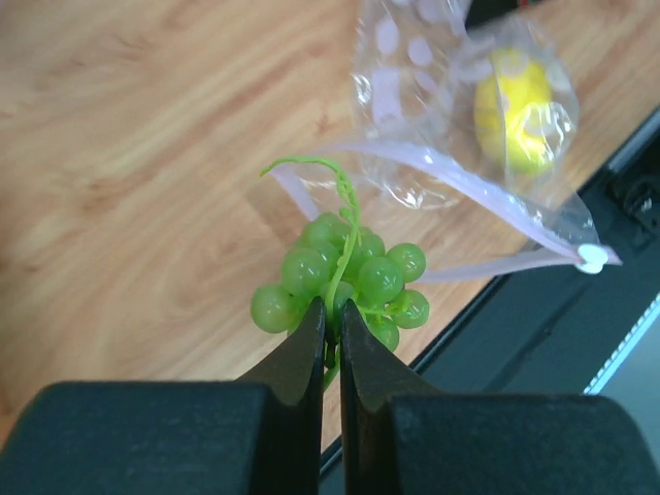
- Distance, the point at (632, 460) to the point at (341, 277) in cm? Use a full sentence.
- In the real scene, the point at (632, 460) and the point at (341, 277) are separated by 12.9 centimetres, point to point.
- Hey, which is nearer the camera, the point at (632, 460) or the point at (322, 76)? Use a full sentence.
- Between the point at (632, 460) and the point at (322, 76), the one closer to the camera is the point at (632, 460).
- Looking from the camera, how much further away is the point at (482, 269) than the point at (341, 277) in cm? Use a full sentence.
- With the point at (341, 277) set to zero depth, the point at (482, 269) sits at 19.5 centimetres.
